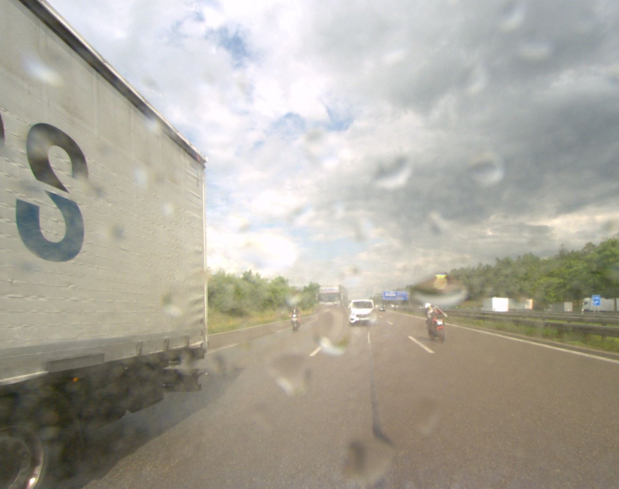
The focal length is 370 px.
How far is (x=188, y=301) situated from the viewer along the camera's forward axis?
5.26 m

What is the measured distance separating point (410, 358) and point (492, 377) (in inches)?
131

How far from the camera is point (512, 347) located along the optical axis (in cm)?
1147

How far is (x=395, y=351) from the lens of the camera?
1168cm

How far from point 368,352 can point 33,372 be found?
1028cm

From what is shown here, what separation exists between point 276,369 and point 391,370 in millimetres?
3076

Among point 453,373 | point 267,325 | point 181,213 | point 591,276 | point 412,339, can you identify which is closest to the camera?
point 181,213

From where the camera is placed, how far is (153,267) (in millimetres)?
4511

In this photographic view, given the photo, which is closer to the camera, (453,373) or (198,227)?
(198,227)

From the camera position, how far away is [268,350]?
13899 millimetres

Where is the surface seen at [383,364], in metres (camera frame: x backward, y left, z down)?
(-9.38, -1.99, 3.22)

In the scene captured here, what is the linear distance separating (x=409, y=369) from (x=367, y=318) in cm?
1777

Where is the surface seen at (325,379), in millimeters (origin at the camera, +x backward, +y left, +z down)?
(-7867, -354, 3017)

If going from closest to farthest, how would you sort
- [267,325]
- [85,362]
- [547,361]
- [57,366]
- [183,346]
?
1. [57,366]
2. [85,362]
3. [183,346]
4. [547,361]
5. [267,325]

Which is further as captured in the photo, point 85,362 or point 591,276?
point 591,276

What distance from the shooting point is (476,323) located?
21968mm

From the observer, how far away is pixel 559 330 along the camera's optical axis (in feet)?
39.9

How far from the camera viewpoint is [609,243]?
4565 centimetres

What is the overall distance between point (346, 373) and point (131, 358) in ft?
18.7

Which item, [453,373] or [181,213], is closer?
[181,213]

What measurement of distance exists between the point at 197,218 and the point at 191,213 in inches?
14.3

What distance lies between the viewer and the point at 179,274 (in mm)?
4996

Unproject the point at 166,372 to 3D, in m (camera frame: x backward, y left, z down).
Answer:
(-5.03, 1.89, 1.72)
